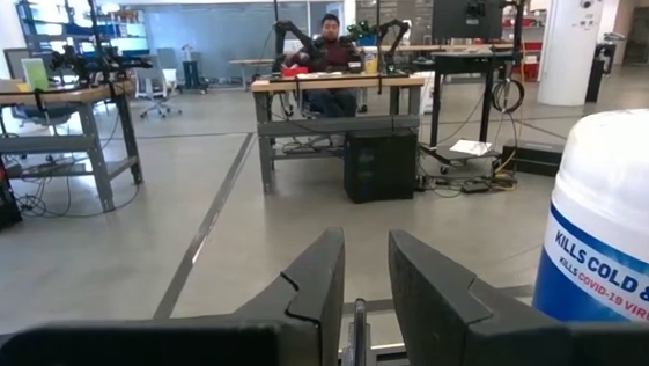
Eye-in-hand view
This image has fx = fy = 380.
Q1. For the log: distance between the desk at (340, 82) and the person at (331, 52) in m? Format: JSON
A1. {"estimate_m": 0.4}

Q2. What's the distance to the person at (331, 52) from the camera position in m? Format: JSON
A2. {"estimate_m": 2.4}

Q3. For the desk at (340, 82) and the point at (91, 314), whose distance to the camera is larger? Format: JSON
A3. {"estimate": "desk at (340, 82)"}

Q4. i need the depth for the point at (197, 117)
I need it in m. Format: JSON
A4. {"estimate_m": 5.0}

